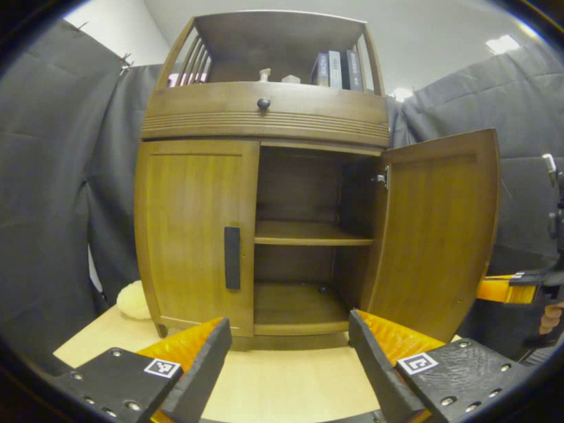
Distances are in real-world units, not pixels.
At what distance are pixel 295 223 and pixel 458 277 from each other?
54.0 cm

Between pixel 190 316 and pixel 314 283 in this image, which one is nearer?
pixel 190 316

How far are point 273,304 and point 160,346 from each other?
0.647m

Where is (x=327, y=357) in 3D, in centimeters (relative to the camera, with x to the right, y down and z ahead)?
(12.8, 47.3, 49.0)

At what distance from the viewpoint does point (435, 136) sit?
3.185 ft

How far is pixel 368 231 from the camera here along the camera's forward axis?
0.525m

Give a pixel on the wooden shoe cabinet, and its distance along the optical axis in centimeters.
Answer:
(259, 117), 43.6 centimeters

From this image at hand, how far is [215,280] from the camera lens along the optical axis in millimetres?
469

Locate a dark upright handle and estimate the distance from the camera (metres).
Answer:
[232,258], 0.429 metres

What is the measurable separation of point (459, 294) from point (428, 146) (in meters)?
0.276

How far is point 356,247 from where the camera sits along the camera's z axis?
2.023 feet

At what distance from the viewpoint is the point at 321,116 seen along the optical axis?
44.1 centimetres

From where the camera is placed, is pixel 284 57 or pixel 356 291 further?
pixel 284 57

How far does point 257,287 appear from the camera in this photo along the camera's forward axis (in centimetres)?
80.4

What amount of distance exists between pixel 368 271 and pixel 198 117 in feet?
1.901

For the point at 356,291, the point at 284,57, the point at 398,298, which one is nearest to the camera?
the point at 398,298

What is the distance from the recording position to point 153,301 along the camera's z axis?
46.3cm

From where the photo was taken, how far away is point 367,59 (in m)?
0.585

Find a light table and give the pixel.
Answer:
(293, 387)

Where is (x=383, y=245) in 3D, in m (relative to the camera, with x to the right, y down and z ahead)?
(0.220, 0.085, 0.438)
